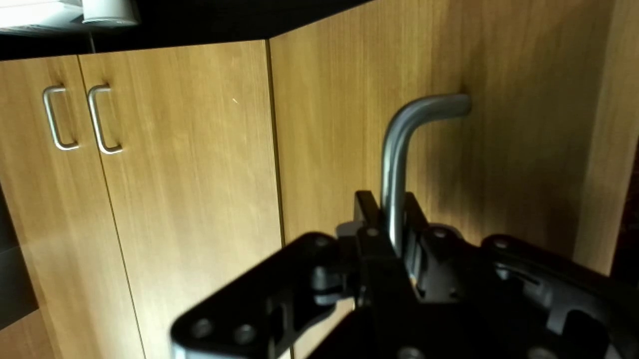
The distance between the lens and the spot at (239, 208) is 52.2 cm.
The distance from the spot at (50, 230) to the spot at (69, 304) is 17.3 cm.
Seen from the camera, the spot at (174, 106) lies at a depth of 51.4 cm.
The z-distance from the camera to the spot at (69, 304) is 78.4 cm.
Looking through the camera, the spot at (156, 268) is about 63.0 cm away.
